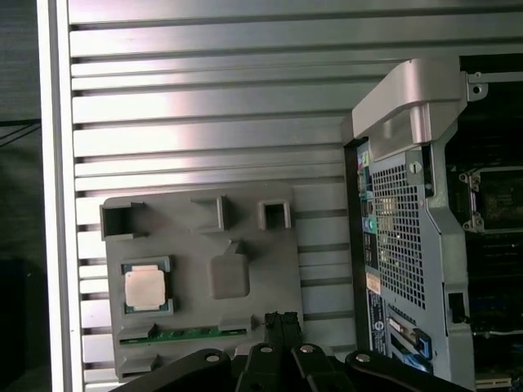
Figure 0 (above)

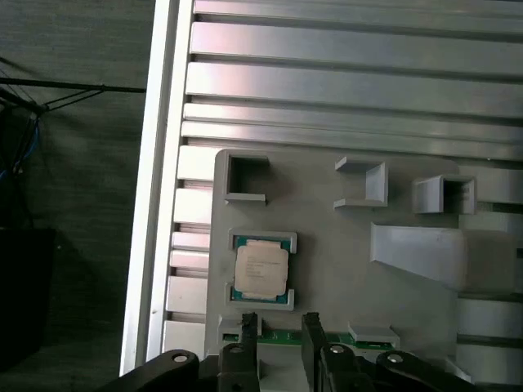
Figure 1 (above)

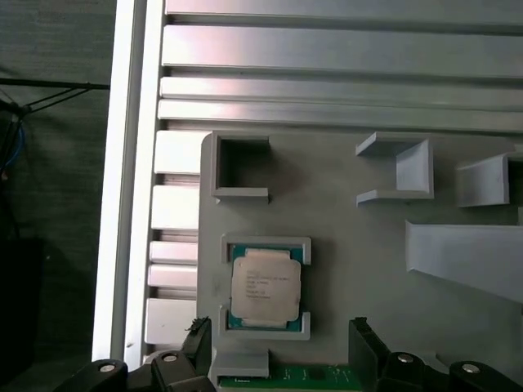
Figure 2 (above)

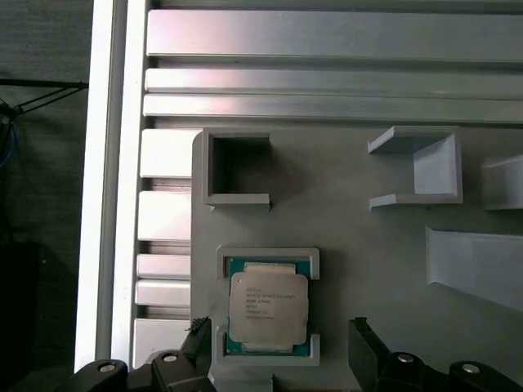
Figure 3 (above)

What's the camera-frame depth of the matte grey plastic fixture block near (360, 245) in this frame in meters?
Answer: approximately 0.192 m
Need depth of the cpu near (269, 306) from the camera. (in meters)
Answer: approximately 0.176 m
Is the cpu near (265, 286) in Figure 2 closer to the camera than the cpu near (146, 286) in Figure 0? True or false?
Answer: true
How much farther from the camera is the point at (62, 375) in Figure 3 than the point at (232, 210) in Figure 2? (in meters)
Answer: 0.792 m
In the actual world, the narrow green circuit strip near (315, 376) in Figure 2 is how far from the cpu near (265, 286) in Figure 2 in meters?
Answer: approximately 0.063 m
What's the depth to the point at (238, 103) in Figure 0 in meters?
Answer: approximately 0.380 m
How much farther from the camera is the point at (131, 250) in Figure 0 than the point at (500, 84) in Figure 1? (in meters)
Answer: 0.074 m
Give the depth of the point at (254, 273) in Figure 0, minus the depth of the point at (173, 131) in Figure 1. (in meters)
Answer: 0.071 m
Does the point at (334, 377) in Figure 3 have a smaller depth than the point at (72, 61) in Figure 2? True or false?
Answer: true
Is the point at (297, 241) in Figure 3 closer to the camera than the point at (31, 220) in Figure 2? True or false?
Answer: true
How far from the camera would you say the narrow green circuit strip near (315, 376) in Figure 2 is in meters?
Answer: approximately 0.198 m
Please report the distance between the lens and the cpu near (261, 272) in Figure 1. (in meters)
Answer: approximately 0.266 m
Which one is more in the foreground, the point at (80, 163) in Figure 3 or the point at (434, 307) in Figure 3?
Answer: the point at (434, 307) in Figure 3
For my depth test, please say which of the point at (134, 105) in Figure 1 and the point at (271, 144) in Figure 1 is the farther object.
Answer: the point at (134, 105) in Figure 1
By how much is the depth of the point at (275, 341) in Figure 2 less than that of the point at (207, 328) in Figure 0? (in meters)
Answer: 0.147 m
